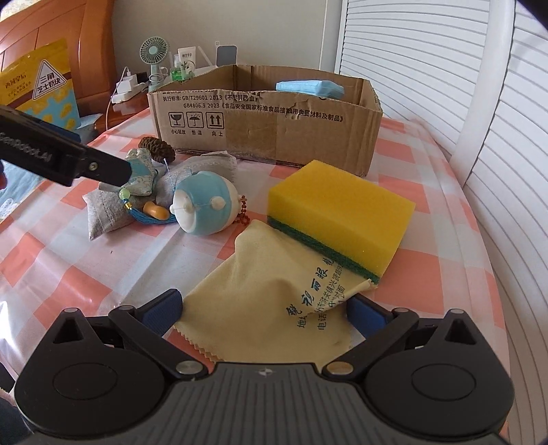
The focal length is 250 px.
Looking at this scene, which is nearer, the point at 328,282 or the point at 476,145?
the point at 328,282

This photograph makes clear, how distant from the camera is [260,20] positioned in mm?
719

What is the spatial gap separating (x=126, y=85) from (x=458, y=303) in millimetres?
963

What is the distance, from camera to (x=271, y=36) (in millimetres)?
772

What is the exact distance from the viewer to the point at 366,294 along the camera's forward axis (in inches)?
6.08

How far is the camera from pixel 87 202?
0.20 m

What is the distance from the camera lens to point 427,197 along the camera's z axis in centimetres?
23.7

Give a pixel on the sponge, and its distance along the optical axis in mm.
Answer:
(339, 216), 165 mm

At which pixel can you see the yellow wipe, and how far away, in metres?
(271,301), 0.139 metres

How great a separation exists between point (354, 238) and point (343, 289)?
0.03 meters

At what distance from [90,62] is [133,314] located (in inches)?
37.71

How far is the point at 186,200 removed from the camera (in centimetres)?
16.3

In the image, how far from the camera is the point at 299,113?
0.717 feet

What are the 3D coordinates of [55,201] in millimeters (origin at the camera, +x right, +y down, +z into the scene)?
(-252, -39, 226)

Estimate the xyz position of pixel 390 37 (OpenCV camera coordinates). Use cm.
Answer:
(32.3, -51.4, 45.6)

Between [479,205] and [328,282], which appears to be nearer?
[328,282]

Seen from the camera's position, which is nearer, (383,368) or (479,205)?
(383,368)

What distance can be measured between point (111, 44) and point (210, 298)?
1.00 meters

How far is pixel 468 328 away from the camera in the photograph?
2.53 inches

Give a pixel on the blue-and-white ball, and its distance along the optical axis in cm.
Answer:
(202, 205), 16.2 cm
